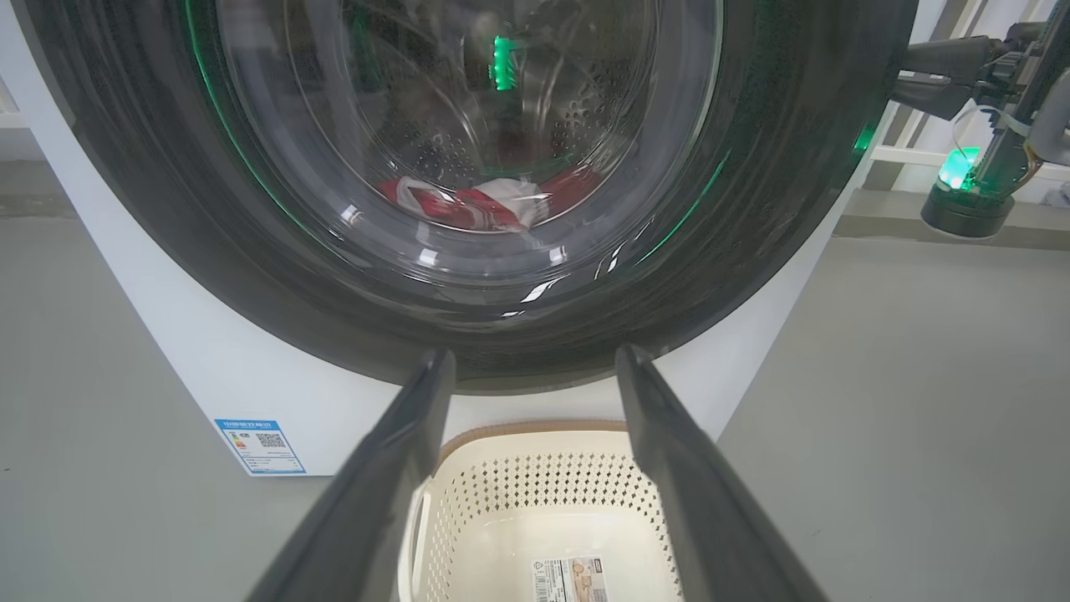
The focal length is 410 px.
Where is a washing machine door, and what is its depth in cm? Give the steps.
Location: (752, 210)
Endpoints: (118, 196), (837, 196)
Apparent size = 837 - 118 = 719 px
Physical size ≈ 47.2 cm
Depth = focal length × physical size / apparent size = 410 × 47.2 / 719 = 26.9 cm
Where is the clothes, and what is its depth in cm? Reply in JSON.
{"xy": [468, 205], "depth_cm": 38.9}
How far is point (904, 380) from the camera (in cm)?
74.0
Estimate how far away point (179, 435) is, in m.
0.579
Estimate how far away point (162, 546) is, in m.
0.458
